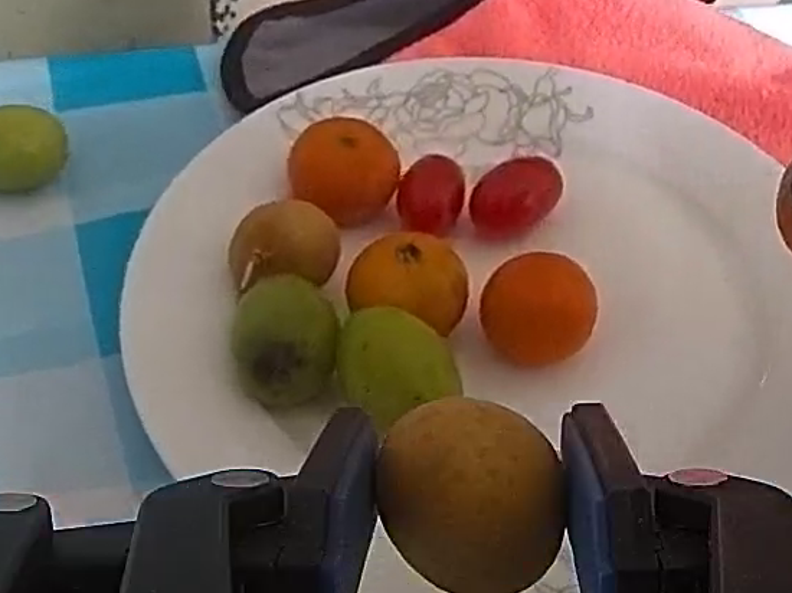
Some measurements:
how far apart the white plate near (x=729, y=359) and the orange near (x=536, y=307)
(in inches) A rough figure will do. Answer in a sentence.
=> The real-world distance between the white plate near (x=729, y=359) and the orange near (x=536, y=307) is approximately 2 inches.
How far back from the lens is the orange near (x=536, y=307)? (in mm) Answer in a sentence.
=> The estimated depth of the orange near (x=536, y=307) from the camera is 266 millimetres.
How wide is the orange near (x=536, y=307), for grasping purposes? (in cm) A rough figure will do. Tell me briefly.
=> The orange near (x=536, y=307) is approximately 3 centimetres in width.
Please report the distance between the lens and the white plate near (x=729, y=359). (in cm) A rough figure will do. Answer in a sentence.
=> The white plate near (x=729, y=359) is at a depth of 28 centimetres.
